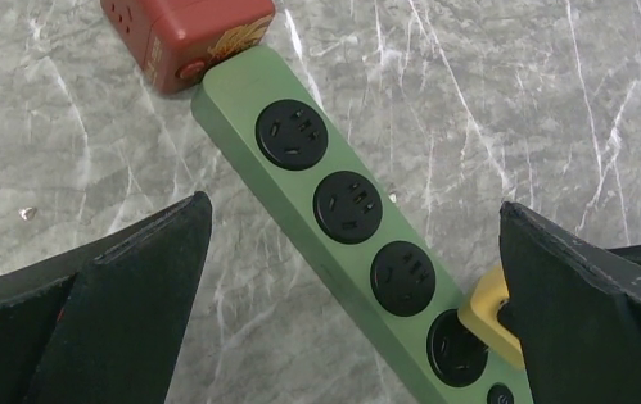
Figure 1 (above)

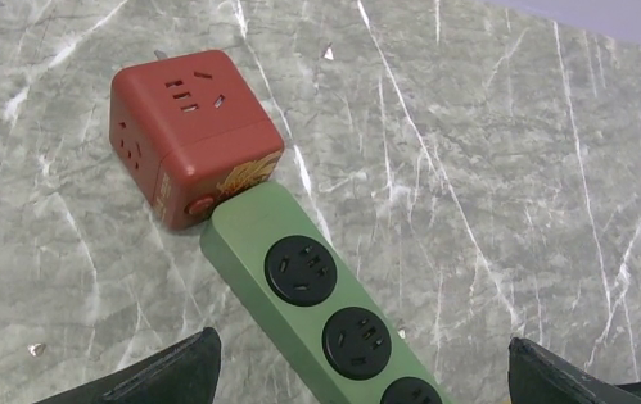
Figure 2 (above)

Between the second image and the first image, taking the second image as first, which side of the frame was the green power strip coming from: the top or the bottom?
The bottom.
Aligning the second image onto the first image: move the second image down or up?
Up.
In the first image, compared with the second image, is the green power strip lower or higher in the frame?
Higher.
